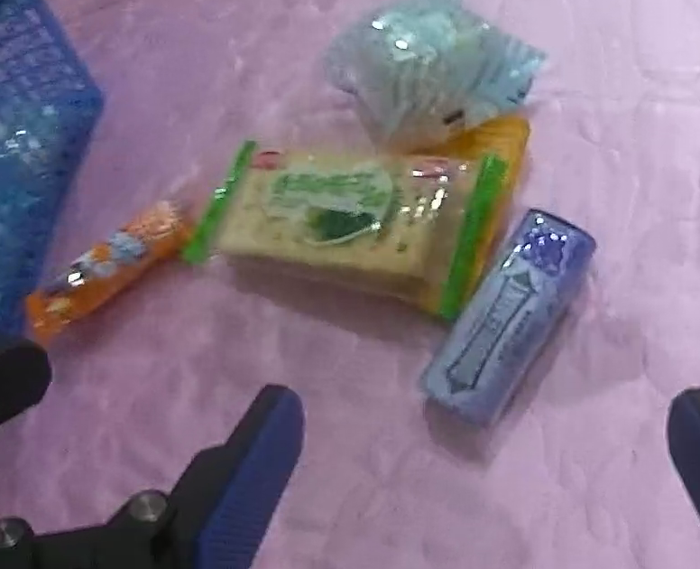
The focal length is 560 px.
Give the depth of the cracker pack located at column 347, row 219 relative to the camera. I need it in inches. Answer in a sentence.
Measured from the camera, the cracker pack located at column 347, row 219 is 8.3 in away.
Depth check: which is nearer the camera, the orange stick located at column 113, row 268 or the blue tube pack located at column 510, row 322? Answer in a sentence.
Of the orange stick located at column 113, row 268 and the blue tube pack located at column 510, row 322, the shallower in depth is the blue tube pack.
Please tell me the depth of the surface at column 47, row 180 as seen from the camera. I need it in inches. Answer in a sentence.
The estimated depth of the surface at column 47, row 180 from the camera is 11.7 in.
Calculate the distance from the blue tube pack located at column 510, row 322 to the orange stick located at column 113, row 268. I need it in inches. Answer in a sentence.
Going straight from the blue tube pack located at column 510, row 322 to the orange stick located at column 113, row 268 covers 7.1 in.
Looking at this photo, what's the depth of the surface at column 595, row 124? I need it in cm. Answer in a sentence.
In camera coordinates, the surface at column 595, row 124 has a depth of 21.4 cm.
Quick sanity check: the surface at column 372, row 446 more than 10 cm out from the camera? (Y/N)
Y
